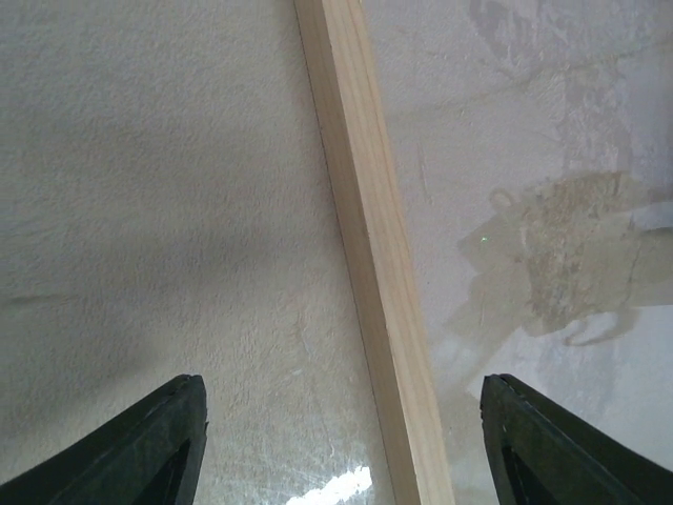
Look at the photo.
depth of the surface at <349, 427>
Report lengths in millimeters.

140mm

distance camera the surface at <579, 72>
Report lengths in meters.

0.221m

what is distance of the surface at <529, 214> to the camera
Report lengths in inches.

7.7in

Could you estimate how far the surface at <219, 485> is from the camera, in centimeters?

11.6cm

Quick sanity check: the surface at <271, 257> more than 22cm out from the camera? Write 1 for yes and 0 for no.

0

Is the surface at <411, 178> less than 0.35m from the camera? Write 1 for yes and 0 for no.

1

